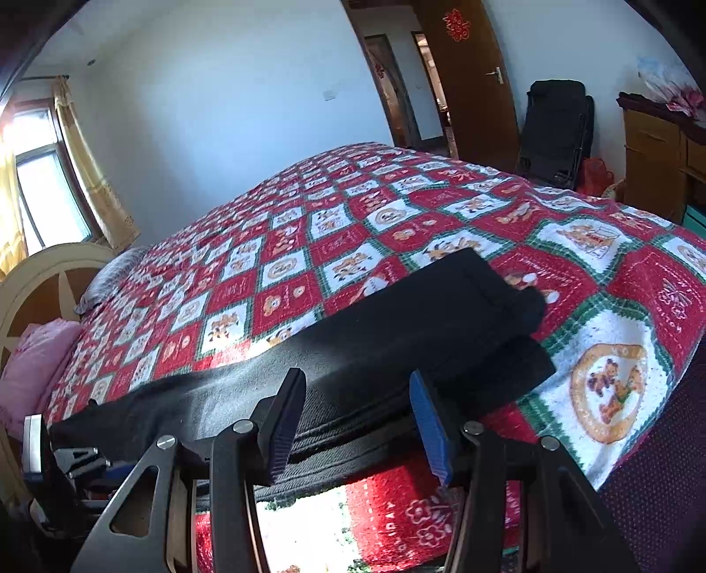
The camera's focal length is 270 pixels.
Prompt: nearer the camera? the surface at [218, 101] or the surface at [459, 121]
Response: Of the surface at [218, 101] and the surface at [459, 121], the camera is closer to the surface at [218, 101].

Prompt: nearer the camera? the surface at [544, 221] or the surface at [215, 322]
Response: Of the surface at [544, 221] and the surface at [215, 322], the camera is closer to the surface at [544, 221].

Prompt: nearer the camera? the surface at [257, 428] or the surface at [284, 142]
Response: Of the surface at [257, 428] and the surface at [284, 142], the camera is closer to the surface at [257, 428].

